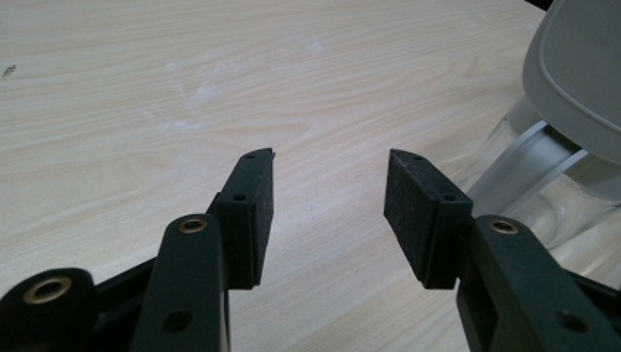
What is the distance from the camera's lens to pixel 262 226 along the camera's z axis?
0.09 metres

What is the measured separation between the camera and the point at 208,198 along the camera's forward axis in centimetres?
19.9

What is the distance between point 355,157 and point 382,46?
183 millimetres

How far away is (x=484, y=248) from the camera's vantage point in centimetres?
6.9

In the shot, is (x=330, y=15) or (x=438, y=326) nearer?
(x=438, y=326)

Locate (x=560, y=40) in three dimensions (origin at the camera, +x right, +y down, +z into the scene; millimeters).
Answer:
(99, -54, 125)

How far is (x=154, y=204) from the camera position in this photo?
19.1 cm

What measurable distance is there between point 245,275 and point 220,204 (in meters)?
0.02

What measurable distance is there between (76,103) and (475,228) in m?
0.27

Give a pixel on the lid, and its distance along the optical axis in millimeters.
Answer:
(579, 72), 122 millimeters

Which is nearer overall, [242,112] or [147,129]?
[147,129]

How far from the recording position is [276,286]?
170 mm

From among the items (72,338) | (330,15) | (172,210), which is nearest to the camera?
(72,338)

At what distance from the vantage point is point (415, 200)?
0.09 metres

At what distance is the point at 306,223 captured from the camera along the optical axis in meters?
0.20

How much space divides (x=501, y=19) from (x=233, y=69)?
41.2 cm

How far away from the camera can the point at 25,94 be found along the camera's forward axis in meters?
0.23

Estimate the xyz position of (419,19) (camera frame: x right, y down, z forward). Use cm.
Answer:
(14.4, -20.7, 41.8)
